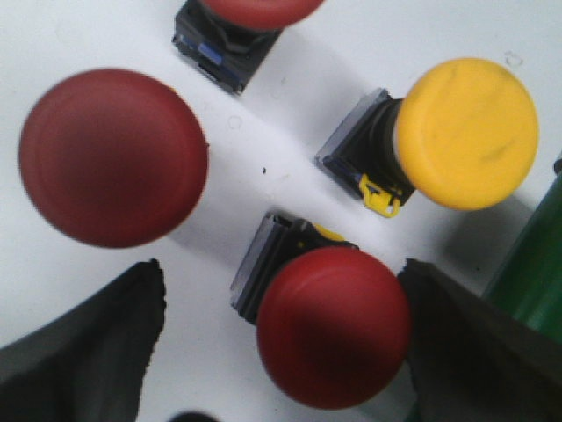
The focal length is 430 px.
Figure out the depth difference between pixel (61, 294) and the closer pixel (401, 153)
Answer in a sentence.
Answer:
Pixel (61, 294) is farther from the camera than pixel (401, 153) by 5.1 cm.
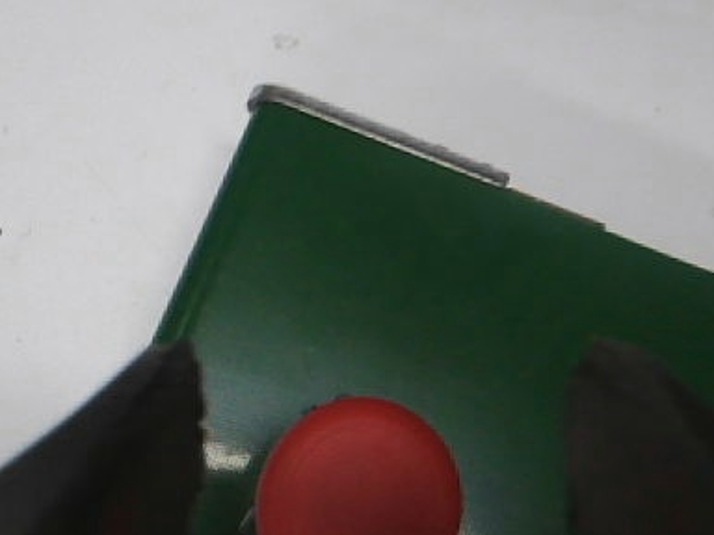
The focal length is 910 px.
Figure out the depth difference between pixel (2, 169) and the closer pixel (270, 203)
Answer in a sentence.
Answer:
Pixel (2, 169) is farther from the camera than pixel (270, 203) by 5.9 cm.
